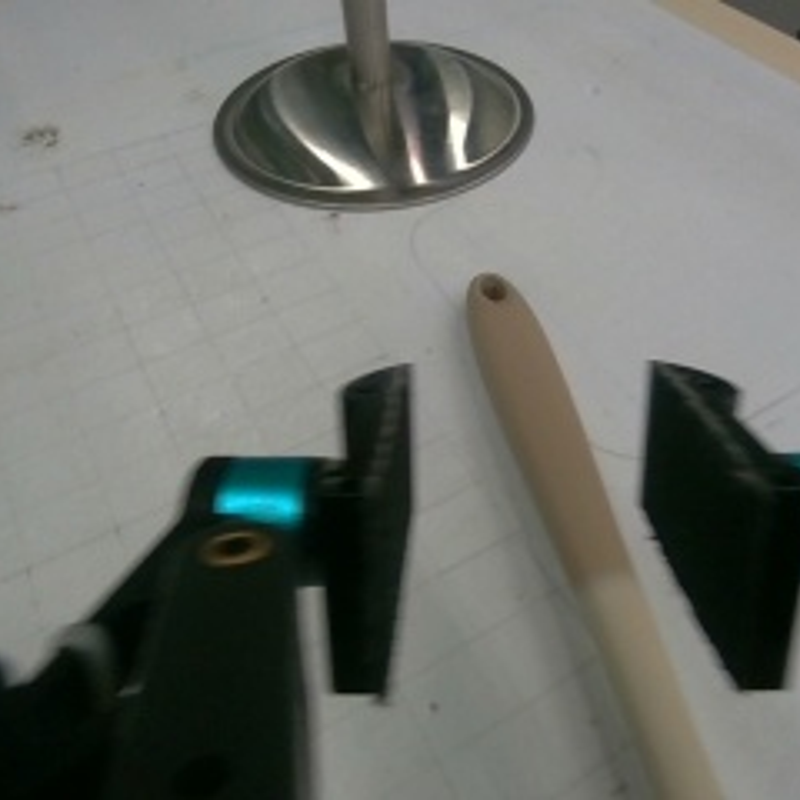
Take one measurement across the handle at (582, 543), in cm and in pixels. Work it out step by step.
Actual span ≈ 1.5 cm
Endpoints: (562, 551), (618, 530)
Span in pixels = √((618 − 562)² + (551 − 530)²) = 60 px
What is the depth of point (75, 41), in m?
0.396
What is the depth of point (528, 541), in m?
0.196
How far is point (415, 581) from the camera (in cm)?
18.8
